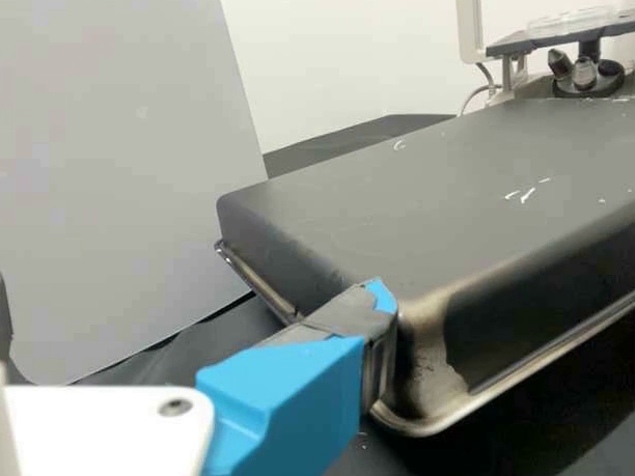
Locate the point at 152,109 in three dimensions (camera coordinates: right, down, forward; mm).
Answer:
(-132, -103, 373)

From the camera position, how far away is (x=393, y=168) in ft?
1.10

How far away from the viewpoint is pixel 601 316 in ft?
0.69

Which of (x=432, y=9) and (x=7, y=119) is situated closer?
(x=7, y=119)

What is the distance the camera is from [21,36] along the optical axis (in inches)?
12.55

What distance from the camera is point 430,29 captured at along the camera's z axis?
1258 millimetres

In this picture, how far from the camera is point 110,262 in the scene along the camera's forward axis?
37.6 centimetres

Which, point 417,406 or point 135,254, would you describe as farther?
point 135,254

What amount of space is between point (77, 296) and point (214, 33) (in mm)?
241

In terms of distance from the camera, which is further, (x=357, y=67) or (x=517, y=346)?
(x=357, y=67)

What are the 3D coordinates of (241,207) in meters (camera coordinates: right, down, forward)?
(-0.056, -0.022, 0.340)

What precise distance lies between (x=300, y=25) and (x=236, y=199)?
1.10 meters

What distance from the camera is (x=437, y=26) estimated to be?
1240 millimetres

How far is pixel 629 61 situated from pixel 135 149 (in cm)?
56.5

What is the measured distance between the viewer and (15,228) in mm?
337

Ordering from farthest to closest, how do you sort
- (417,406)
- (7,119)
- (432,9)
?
(432,9) → (7,119) → (417,406)

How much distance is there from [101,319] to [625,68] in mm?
621

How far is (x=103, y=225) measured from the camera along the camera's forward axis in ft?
1.21

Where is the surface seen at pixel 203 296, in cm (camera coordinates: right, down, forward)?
(-10.4, 5.3, 42.4)

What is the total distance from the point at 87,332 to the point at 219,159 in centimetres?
18.0

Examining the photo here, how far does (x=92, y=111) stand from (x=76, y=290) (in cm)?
13.9

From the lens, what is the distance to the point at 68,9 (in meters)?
0.33

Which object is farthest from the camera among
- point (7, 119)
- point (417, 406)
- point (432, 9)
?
point (432, 9)
